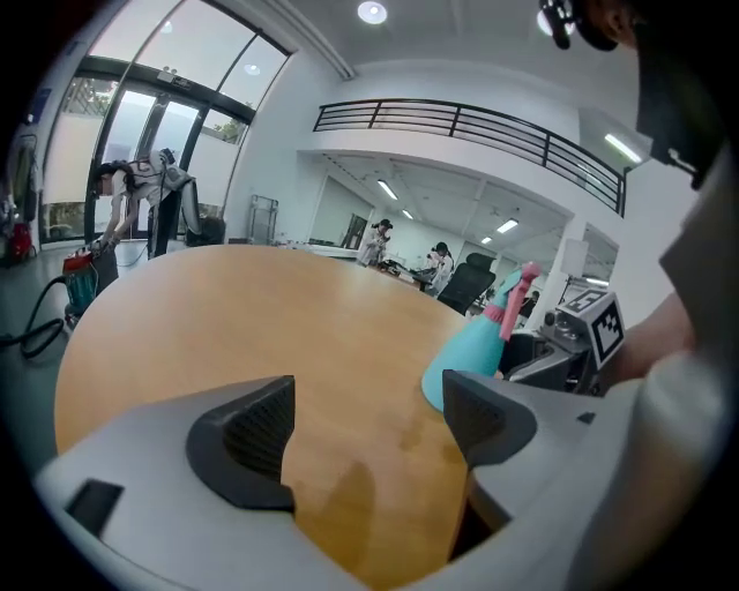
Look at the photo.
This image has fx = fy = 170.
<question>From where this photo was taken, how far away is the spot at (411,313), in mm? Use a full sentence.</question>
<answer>The range from the camera to the spot at (411,313) is 467 mm.</answer>
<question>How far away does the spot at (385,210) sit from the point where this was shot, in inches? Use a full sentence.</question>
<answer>In this image, the depth of the spot at (385,210) is roughly 238.5 in.</answer>
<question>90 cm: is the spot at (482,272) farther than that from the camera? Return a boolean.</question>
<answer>true</answer>
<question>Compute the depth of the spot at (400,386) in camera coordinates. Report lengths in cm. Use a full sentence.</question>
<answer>In this image, the depth of the spot at (400,386) is roughly 20.2 cm.</answer>
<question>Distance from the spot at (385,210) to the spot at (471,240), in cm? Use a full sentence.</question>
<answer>The distance separating the spot at (471,240) and the spot at (385,210) is roughly 322.1 cm.</answer>
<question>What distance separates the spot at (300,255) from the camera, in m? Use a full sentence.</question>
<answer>In this image, the depth of the spot at (300,255) is roughly 0.683 m.</answer>
